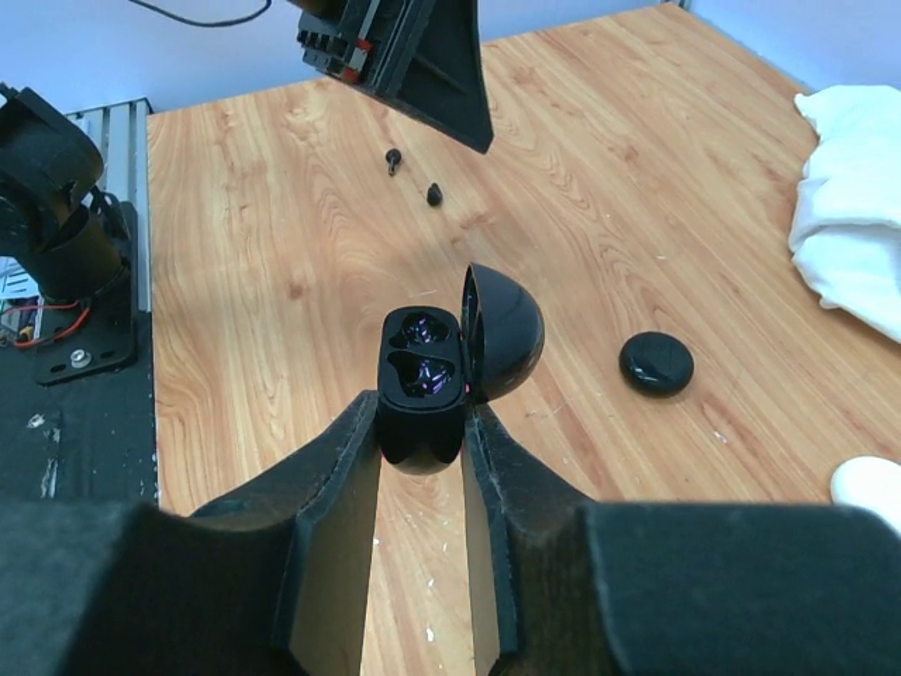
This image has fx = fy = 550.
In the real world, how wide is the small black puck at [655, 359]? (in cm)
4.8
